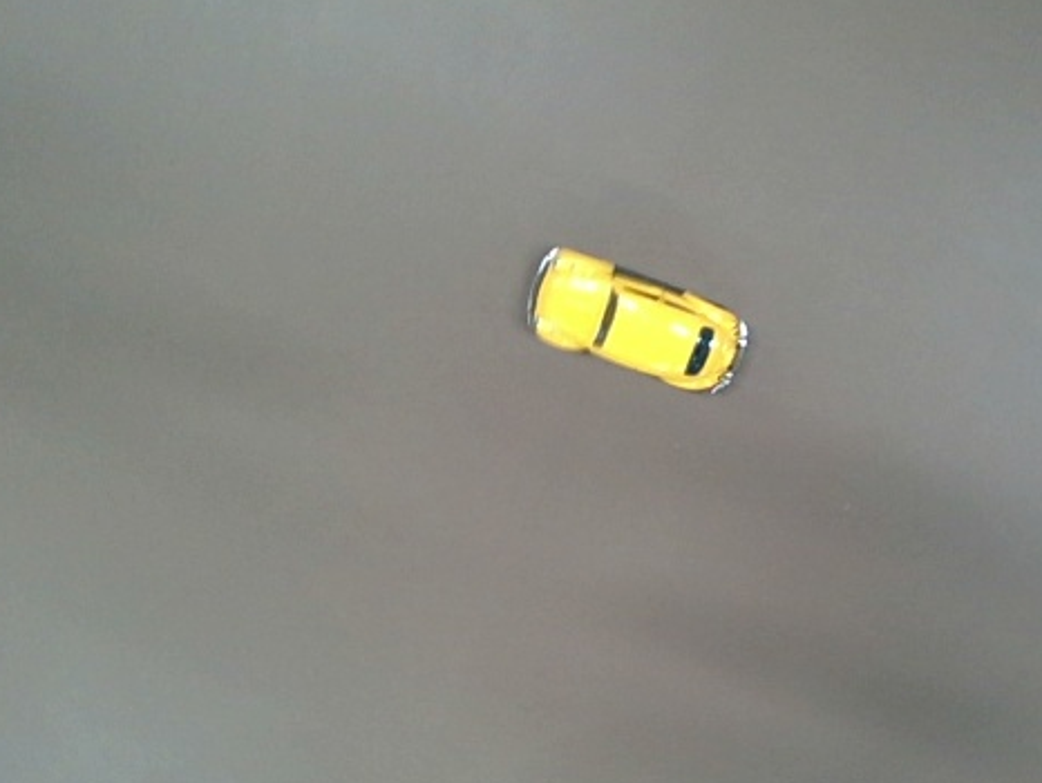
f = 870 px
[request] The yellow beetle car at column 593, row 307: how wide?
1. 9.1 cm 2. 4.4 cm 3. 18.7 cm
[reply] 2
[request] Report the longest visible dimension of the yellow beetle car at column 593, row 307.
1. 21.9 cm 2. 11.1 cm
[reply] 2
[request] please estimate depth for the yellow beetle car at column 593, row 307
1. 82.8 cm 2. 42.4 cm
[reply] 2
